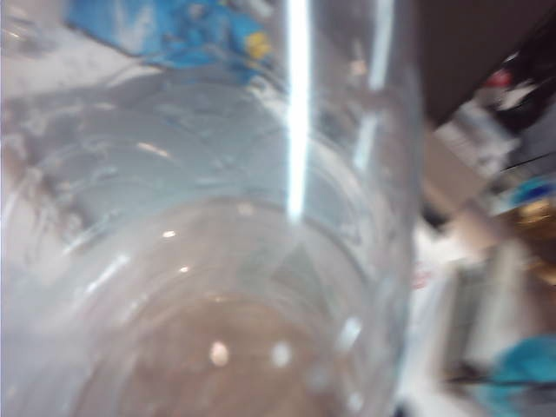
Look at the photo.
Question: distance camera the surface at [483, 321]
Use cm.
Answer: 32.8 cm, roughly.

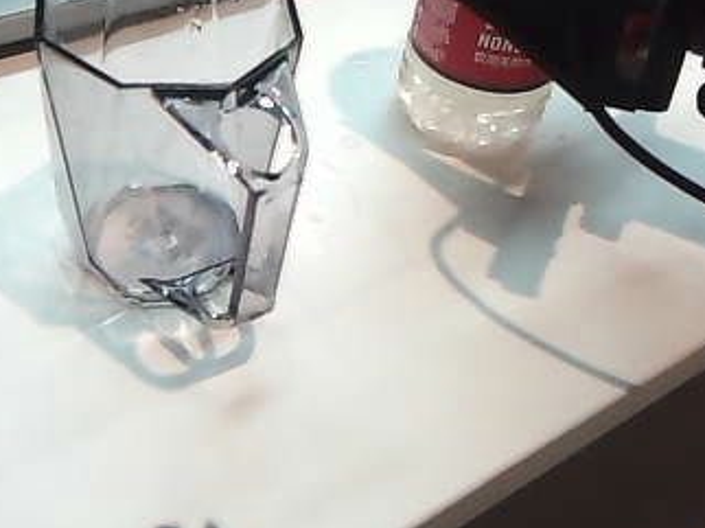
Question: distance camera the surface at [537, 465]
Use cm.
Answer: 33.0 cm, roughly.

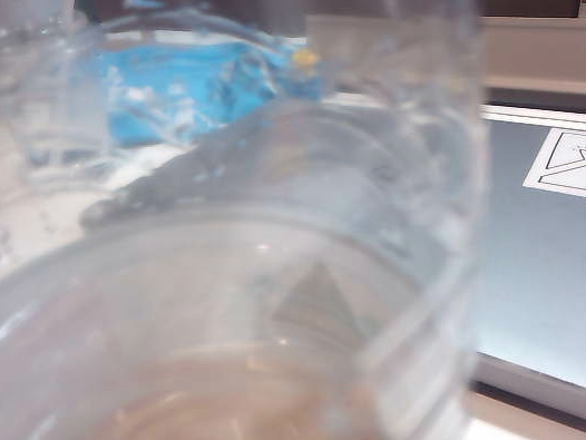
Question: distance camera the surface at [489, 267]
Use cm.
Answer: 22.4 cm, roughly.

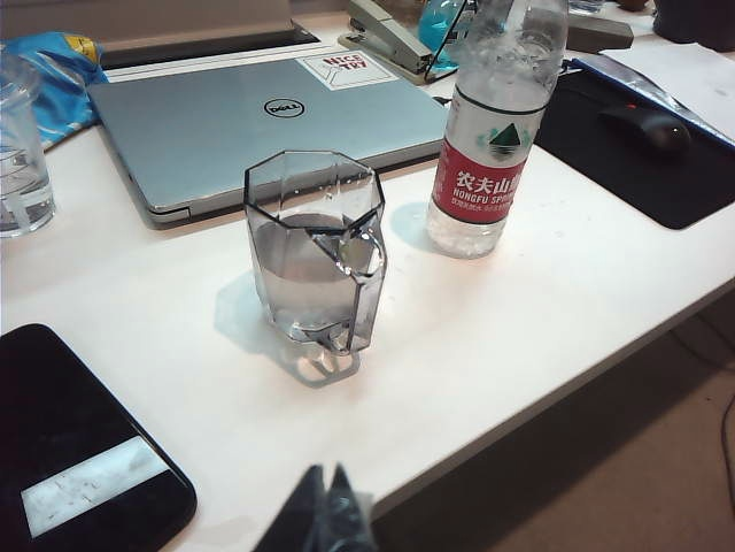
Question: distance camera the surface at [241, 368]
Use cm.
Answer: 32.2 cm, roughly.

